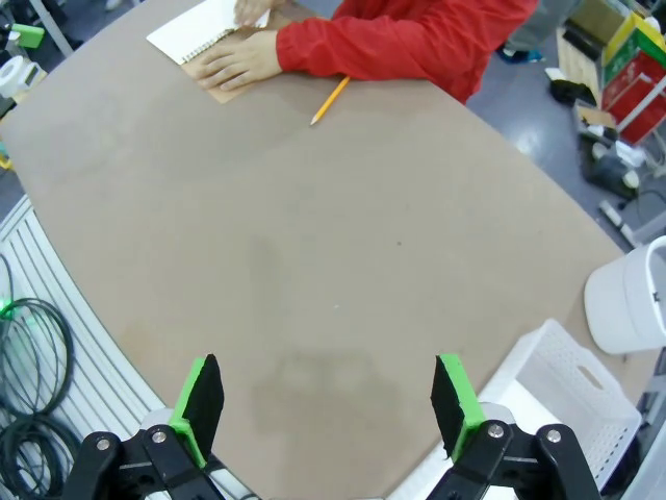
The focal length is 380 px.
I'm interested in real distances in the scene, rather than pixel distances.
Tell me the distance between the point at (x=427, y=128) and the point at (x=306, y=100).
=> 185 millimeters
Based on this photo, what's the distance between the point at (x=640, y=223) and the point at (x=631, y=72)?
=> 842 millimeters
Depth to the point at (x=631, y=72), please.
=> 1410 millimeters
Give me the depth of the point at (x=427, y=128).
=> 525 millimeters
quick check: the point at (x=306, y=100) or the point at (x=640, y=223) closer to cam?
=> the point at (x=306, y=100)
